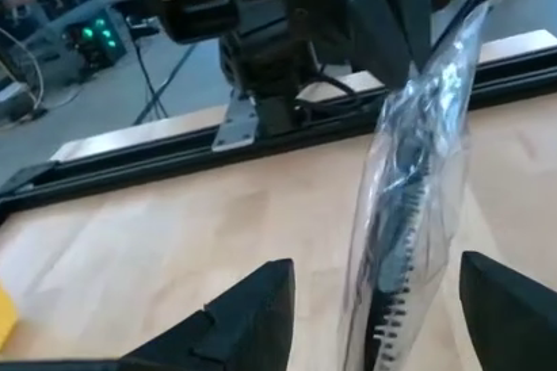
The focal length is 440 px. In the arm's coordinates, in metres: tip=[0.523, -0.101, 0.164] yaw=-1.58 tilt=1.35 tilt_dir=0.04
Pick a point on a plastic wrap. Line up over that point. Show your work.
Plastic wrap: pixel (414, 179)
Where the gripper would land: (374, 267)
Offset right in the image ≈ 0.013 m
Offset up in the image ≈ 0.009 m
Image right, in the arm's axes = (cos(yaw), sin(yaw)) = (cos(-1.58), sin(-1.58)) = (-0.009, -1.000)
Image up, in the arm's axes = (-sin(yaw), cos(yaw)) = (1.000, -0.009)
Move = offset right * image right + offset up * image up = 0.013 * (-0.009, -1.000) + 0.009 * (1.000, -0.009) = (0.009, -0.013) m
Target = tip + move = (0.523, -0.101) + (0.009, -0.013) = (0.532, -0.114) m
Length of the move = sqrt(0.009^2 + (-0.013)^2) = 0.016 m
Lined up already (within 0.02 m)? 0.016 < 0.02, so yes
